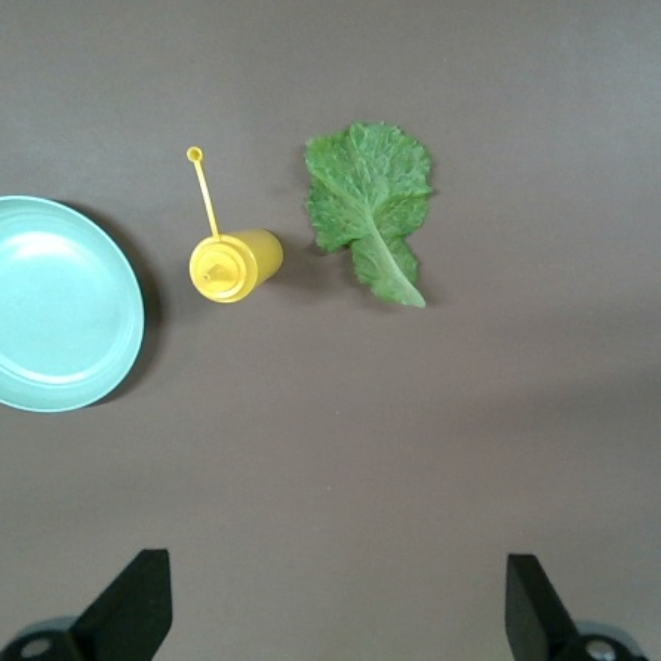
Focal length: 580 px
end effector lateral offset to the green lettuce leaf at pixel (x=371, y=205) (mm; count right as positive)	5
vertical error from the gripper axis to the green lettuce leaf at pixel (x=371, y=205), wrist view (mm; use signs: + is up)	154
fingers to the green lettuce leaf at pixel (x=371, y=205) forward along the gripper's axis (mm)	361
required lateral move for the yellow squeeze bottle at pixel (x=233, y=266)	left
the yellow squeeze bottle at pixel (x=233, y=266) distance along gripper axis (mm)	238
